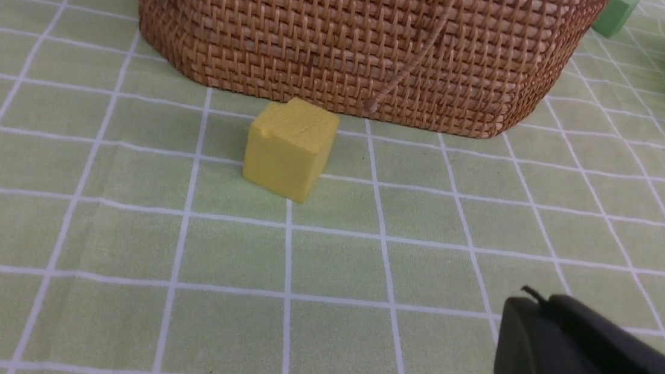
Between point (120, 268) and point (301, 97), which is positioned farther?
point (301, 97)

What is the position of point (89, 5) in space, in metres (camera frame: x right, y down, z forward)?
(-0.160, -0.120, 0.363)

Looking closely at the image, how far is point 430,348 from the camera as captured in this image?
0.25m

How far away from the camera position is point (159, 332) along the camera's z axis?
215mm

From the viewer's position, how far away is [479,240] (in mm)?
312

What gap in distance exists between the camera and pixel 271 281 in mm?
248

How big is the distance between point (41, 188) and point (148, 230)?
52 mm

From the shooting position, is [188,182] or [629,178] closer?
[188,182]

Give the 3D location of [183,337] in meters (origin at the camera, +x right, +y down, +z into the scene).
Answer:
(-0.060, 0.060, 0.217)

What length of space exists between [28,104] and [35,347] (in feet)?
0.47

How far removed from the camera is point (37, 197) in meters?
0.24

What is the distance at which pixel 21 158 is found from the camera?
258 mm

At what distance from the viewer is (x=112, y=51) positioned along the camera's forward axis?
335 millimetres

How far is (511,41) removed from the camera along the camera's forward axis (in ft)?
0.94

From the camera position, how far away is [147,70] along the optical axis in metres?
0.33

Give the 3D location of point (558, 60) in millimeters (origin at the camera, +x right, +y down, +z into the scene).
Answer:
(131, -74, 322)

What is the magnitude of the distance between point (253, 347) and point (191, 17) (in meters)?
0.17

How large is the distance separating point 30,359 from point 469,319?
190mm

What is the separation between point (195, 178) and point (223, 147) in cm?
3.2
